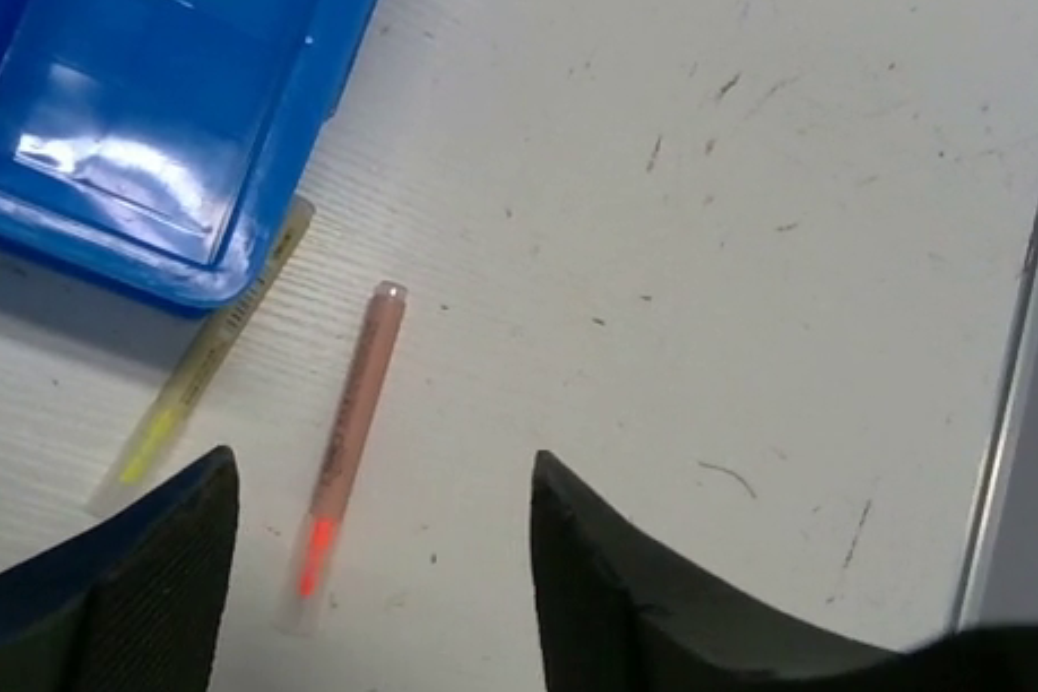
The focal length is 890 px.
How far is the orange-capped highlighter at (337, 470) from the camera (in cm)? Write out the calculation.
Real size ~ 11.9 cm
Edge pixels: (292, 632), (390, 284)
Size in pixels = sqrt((390 - 292)**2 + (632 - 284)**2) = 362 px
Depth = focal length * real size / size in pixels = 890 * 11.9 / 362 = 29.3 cm
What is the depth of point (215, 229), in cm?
28.2
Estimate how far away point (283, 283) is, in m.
0.293
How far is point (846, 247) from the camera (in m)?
0.359
